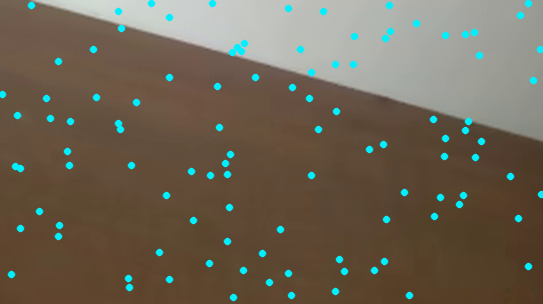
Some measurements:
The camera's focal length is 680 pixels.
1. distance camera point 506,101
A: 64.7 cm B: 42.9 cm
A
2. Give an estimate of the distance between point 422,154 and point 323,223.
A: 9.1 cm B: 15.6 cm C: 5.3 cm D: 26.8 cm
B
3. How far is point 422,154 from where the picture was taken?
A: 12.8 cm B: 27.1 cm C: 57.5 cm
C
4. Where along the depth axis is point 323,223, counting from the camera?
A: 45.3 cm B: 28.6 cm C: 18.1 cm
A
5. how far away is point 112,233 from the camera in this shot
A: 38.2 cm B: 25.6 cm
A
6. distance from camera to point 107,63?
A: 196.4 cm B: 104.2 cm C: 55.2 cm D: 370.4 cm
C
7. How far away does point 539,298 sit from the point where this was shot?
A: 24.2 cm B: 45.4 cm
B
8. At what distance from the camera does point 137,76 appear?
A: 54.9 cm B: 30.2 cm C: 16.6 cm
A
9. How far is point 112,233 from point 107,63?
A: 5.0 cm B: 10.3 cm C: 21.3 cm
C
